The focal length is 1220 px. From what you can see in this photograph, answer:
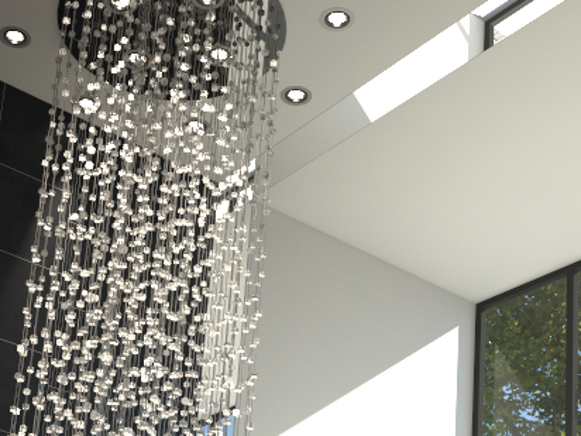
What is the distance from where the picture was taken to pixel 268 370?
8516 millimetres

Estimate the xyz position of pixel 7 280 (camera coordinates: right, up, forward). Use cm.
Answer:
(-169, -34, 740)

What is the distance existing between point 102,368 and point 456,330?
379 cm

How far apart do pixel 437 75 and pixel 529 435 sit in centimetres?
294

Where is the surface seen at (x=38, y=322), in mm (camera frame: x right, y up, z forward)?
(-1519, -597, 7428)

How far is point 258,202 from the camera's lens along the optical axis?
903cm

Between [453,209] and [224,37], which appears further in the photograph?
[453,209]

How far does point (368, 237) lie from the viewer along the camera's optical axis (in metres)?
9.40

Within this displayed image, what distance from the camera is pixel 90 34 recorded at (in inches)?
297

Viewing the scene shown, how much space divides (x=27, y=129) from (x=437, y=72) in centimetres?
249

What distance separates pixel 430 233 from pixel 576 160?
124cm

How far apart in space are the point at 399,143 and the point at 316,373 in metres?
1.65

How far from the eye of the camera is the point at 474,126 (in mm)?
8205

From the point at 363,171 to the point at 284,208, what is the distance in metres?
0.71

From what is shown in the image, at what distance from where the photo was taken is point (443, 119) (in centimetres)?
815

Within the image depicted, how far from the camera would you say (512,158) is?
27.8 feet

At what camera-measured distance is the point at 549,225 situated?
917 centimetres

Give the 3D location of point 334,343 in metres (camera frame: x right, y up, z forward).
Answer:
(0.33, -0.89, 9.04)

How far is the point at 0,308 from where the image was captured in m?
7.29

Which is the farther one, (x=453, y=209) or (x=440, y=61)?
(x=453, y=209)

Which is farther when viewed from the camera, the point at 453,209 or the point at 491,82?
the point at 453,209
